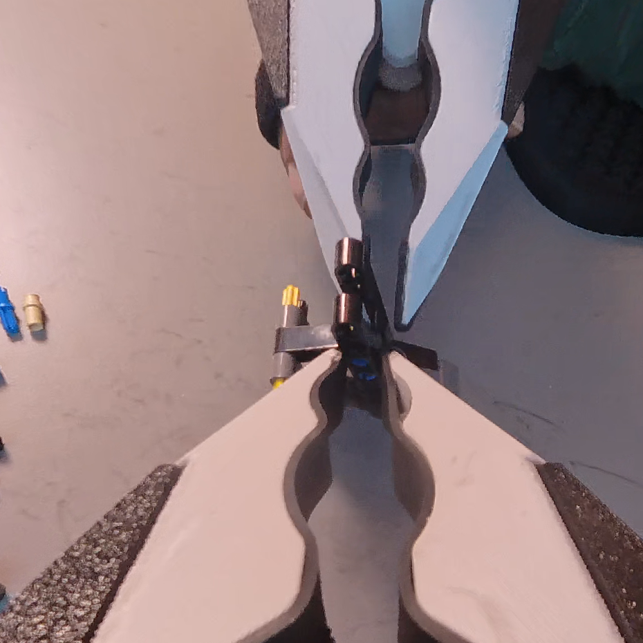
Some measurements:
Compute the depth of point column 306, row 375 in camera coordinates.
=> 0.121 m
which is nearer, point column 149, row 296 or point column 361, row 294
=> Point column 361, row 294
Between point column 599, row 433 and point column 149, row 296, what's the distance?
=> 0.195 m
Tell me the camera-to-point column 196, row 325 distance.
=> 0.215 m
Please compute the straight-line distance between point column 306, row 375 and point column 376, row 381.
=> 0.033 m
